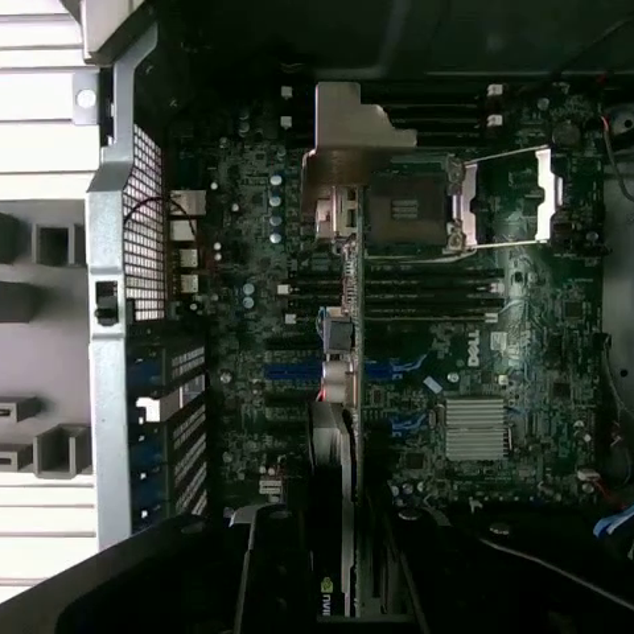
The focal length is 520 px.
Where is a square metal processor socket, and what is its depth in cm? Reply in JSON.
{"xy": [406, 205], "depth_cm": 37.1}
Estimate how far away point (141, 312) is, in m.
0.300
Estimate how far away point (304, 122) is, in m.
0.367
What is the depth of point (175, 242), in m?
0.355
